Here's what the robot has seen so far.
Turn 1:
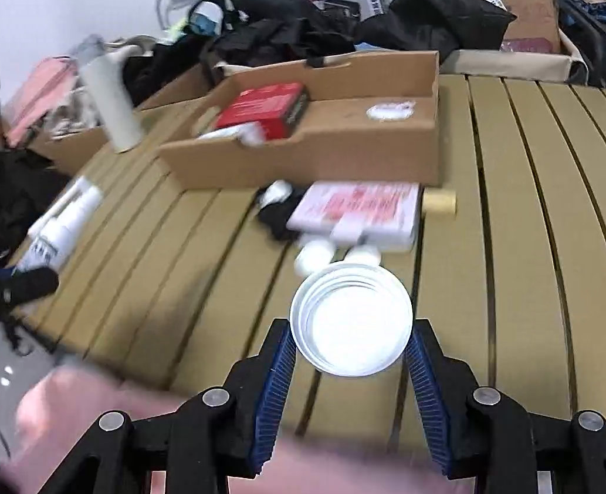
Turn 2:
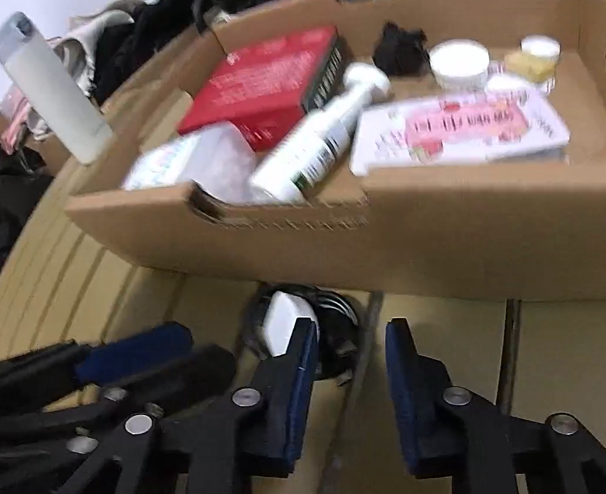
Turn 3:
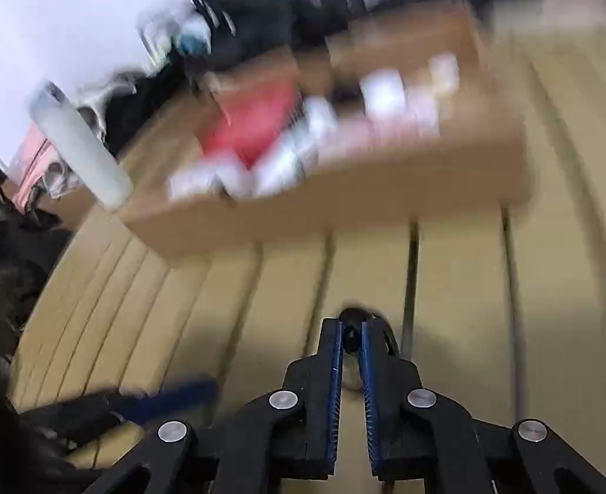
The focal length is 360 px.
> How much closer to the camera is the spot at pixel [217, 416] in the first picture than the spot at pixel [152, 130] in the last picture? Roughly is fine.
0.63 metres.
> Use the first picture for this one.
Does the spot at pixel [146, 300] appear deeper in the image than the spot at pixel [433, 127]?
Yep.
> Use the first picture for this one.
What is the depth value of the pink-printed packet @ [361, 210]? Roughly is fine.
0.31 metres.
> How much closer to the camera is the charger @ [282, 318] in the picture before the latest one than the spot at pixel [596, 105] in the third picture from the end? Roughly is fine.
0.22 metres.
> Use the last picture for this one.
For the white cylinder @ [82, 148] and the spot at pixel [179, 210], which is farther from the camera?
The white cylinder @ [82, 148].
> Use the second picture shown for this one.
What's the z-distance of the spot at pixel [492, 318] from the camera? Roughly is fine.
0.13 metres.
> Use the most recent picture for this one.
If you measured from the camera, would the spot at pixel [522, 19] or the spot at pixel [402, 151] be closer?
The spot at pixel [402, 151].
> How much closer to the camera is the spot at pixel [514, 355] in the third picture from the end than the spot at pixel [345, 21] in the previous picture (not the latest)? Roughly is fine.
0.03 metres.
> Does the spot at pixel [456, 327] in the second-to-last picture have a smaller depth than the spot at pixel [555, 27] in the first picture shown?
Yep.
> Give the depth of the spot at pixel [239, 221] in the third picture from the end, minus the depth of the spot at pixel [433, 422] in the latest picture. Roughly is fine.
0.30 metres.
